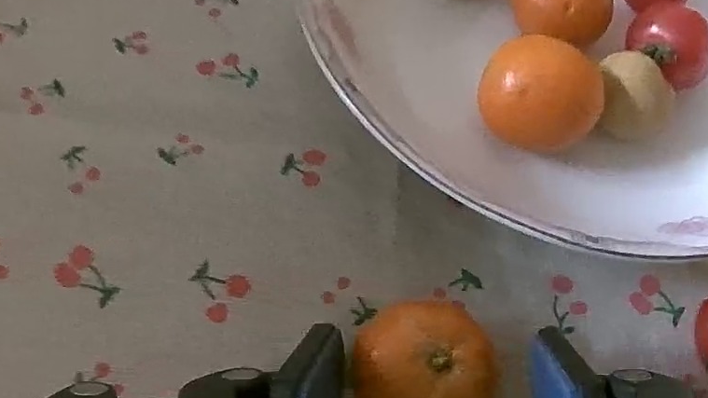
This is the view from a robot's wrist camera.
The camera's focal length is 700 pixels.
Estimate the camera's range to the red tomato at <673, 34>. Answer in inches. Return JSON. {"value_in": 8.2}
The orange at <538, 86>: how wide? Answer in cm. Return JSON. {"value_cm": 3.4}
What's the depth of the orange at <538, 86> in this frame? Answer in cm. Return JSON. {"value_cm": 18.4}
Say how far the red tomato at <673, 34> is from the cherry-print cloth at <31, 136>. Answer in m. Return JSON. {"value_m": 0.197}
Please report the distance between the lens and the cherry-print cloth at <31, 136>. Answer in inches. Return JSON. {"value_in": 7.0}
